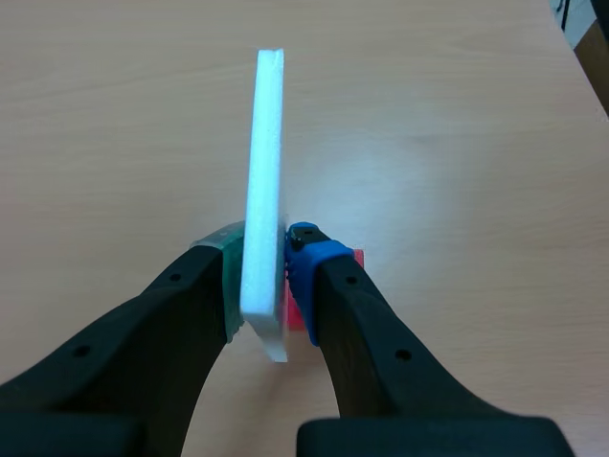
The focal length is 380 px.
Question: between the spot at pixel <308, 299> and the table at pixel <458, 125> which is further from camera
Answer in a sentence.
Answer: In this photo, of the spot at pixel <308, 299> and the table at pixel <458, 125>, the more distant one is the table at pixel <458, 125>.

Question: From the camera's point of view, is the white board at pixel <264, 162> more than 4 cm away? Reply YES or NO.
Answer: YES

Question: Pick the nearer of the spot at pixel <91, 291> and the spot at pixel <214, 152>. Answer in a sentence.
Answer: Depth-wise, of the spot at pixel <91, 291> and the spot at pixel <214, 152>, the nearer is the spot at pixel <91, 291>.

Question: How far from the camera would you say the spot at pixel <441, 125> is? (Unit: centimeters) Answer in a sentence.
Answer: In this image, the depth of the spot at pixel <441, 125> is roughly 22.4 cm.

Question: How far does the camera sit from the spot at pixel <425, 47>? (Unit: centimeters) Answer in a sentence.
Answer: Along the camera's viewing axis, the spot at pixel <425, 47> is 25.1 cm out.

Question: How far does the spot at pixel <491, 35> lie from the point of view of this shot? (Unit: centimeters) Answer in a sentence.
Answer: The z-distance from the camera to the spot at pixel <491, 35> is 25.5 cm.

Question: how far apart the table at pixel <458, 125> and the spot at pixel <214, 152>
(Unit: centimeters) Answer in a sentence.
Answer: The actual distance between the table at pixel <458, 125> and the spot at pixel <214, 152> is close to 14.6 cm.

